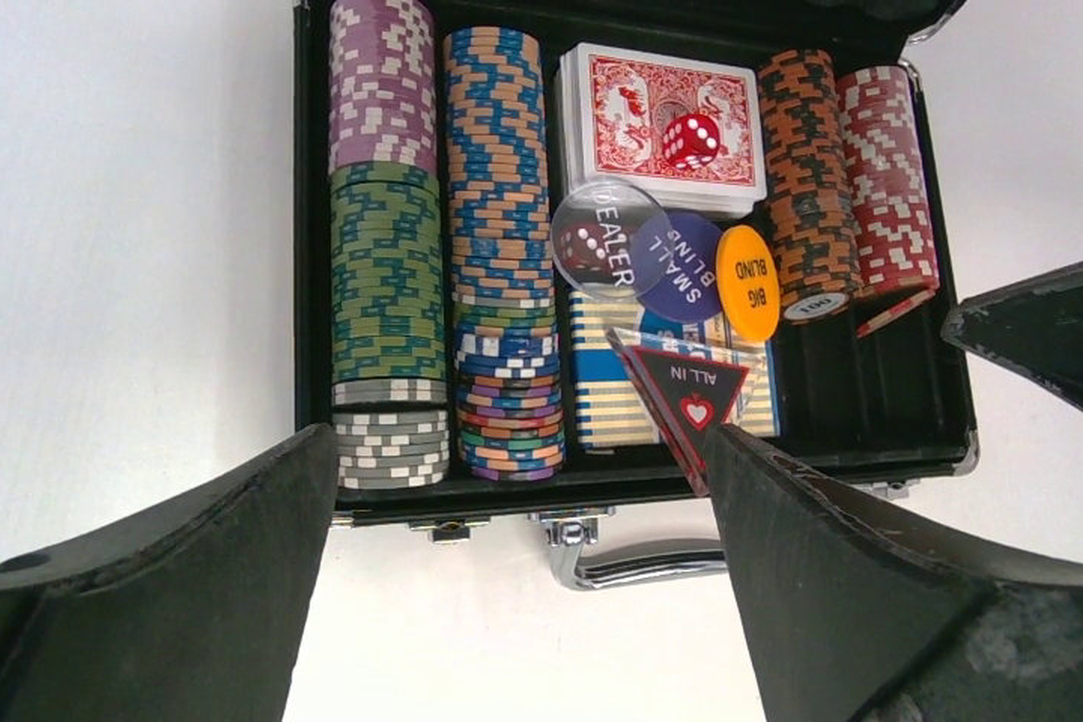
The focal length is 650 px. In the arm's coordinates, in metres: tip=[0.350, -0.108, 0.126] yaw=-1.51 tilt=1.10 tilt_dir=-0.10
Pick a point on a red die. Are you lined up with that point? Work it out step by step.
Red die: at (691, 139)
Spot straight below the gripper: (454, 458)
Error right in the picture ≈ 0.092 m
Error up in the picture ≈ 0.129 m
Picture right, in the arm's axes = (cos(yaw), sin(yaw)) = (cos(-1.51), sin(-1.51)) = (0.061, -0.998)
Picture up, in the arm's axes = (-sin(yaw), cos(yaw)) = (0.998, 0.061)
Move = error right × picture right + error up × picture up = 0.092 × (0.061, -0.998) + 0.129 × (0.998, 0.061) = (0.134, -0.084) m
Goal = tip + move = (0.350, -0.108) + (0.134, -0.084) = (0.484, -0.192) m
Length of the move = √(0.134² + (-0.084)²) = 0.158 m
Lined up (within 0.02 m)? 0.158 ≥ 0.02, so no
